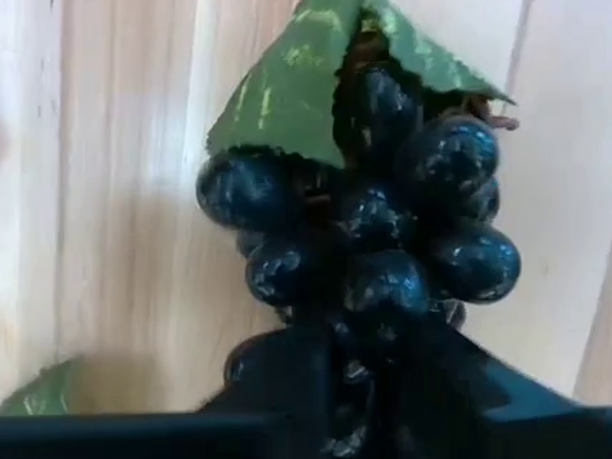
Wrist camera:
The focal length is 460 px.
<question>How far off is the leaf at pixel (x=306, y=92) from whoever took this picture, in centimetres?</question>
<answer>about 9.3 cm</answer>
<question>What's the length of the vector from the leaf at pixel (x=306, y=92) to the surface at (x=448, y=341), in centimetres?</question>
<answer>about 5.5 cm</answer>
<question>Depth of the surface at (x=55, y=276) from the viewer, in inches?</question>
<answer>about 5.2 in</answer>
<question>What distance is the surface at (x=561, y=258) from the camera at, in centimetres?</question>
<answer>about 13.8 cm</answer>
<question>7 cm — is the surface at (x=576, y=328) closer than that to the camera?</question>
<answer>nope</answer>
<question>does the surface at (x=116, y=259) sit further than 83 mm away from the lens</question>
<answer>yep</answer>
